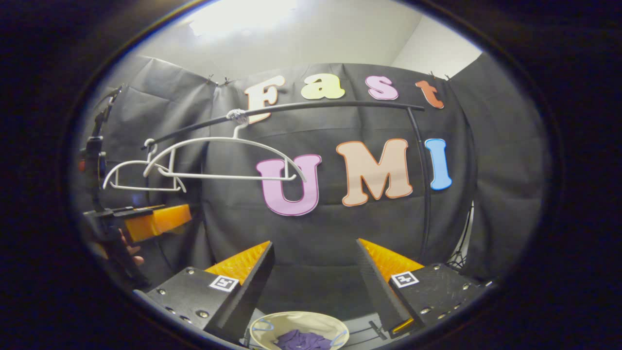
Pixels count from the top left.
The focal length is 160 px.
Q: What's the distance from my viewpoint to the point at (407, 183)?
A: The range from the camera to the point at (407, 183) is 61.1 cm.
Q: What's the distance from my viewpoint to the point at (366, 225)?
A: The range from the camera to the point at (366, 225) is 62.4 cm.
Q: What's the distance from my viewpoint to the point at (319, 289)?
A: The range from the camera to the point at (319, 289) is 60.1 cm.
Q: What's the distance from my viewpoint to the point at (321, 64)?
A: The range from the camera to the point at (321, 64) is 75.5 cm.
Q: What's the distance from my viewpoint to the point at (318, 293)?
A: The range from the camera to the point at (318, 293) is 59.8 cm.
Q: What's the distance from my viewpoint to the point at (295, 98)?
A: The range from the camera to the point at (295, 98) is 72.5 cm.
